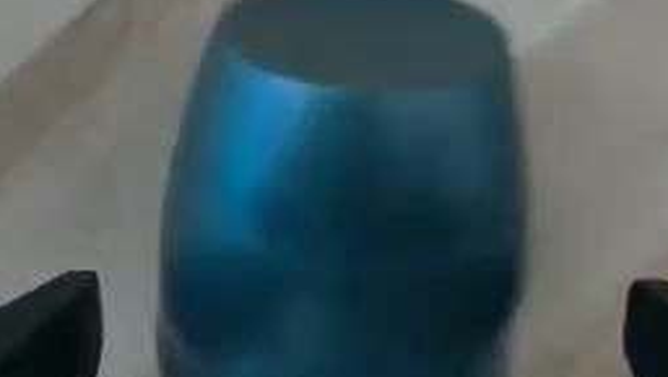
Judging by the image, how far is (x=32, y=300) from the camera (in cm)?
9.5

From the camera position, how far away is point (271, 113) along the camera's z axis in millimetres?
96

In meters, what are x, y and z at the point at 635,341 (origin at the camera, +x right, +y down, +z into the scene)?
(0.038, 0.019, 0.109)

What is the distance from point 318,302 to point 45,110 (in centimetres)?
4.7

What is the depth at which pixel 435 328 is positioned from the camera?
10.5cm

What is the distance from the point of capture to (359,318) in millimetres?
101

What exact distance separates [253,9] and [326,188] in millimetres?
29

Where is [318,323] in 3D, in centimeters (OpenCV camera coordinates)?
(-0.2, 1.6, 10.1)

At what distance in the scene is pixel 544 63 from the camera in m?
0.127

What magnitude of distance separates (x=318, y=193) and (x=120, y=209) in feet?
0.127

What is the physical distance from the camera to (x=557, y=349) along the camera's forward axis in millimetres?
146

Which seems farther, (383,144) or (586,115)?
(586,115)

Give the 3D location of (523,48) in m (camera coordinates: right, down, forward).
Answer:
(0.028, -0.021, 0.126)

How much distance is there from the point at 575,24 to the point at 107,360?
0.286 feet

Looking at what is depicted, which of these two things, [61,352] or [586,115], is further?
[586,115]

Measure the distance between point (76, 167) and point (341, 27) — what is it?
1.69 inches

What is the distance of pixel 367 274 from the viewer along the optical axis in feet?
0.326

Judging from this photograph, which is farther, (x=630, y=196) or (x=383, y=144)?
(x=630, y=196)

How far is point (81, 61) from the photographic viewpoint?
0.113 m

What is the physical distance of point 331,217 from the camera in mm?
97
